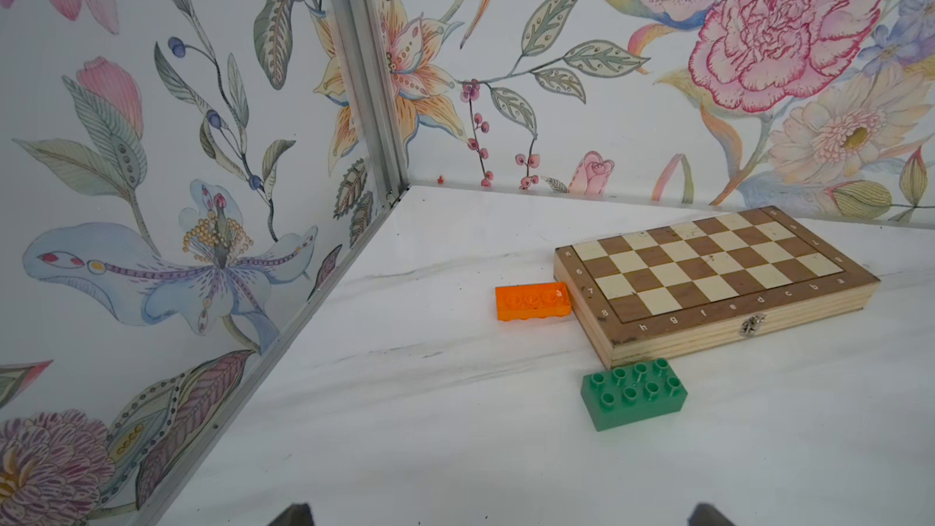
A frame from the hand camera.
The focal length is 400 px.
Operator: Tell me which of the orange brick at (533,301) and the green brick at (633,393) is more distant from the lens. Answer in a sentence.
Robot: Checking the orange brick at (533,301) against the green brick at (633,393), the farther from the camera turns out to be the orange brick.
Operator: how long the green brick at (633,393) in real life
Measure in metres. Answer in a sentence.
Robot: Taking its longest dimension, the green brick at (633,393) measures about 0.067 metres.
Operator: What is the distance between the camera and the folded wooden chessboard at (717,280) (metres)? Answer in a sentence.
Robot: From the viewpoint of this photo, the folded wooden chessboard at (717,280) is 0.328 metres away.
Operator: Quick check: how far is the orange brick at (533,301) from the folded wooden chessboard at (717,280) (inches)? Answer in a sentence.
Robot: The distance separating the orange brick at (533,301) and the folded wooden chessboard at (717,280) is roughly 6.1 inches.
